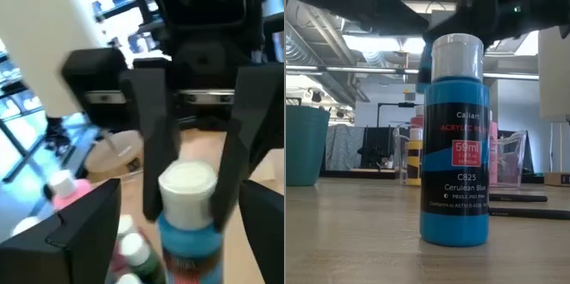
[request] how much further forward from the fingertips to the white cap seen at (186, 201)
[centimetres]
[reply] 0.5 centimetres
[request] If I want the fingers aimed exactly at the white cap seen at (186, 201), how do I shift them without going forward? [centimetres]
[reply] Right 0.3 centimetres, down 0.8 centimetres
